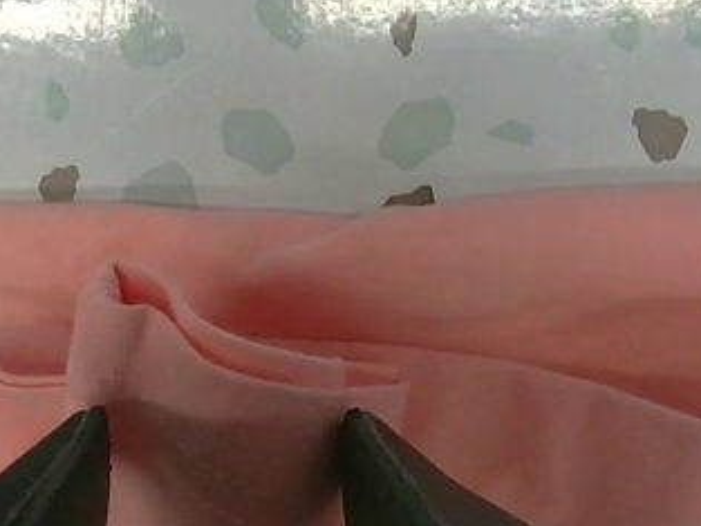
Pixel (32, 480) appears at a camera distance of 0.102 meters.
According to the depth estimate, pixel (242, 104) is 0.180 meters from the camera.
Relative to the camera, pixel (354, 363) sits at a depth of 0.162 meters.
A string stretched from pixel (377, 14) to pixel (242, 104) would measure 0.031 meters.
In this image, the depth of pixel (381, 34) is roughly 0.175 meters.
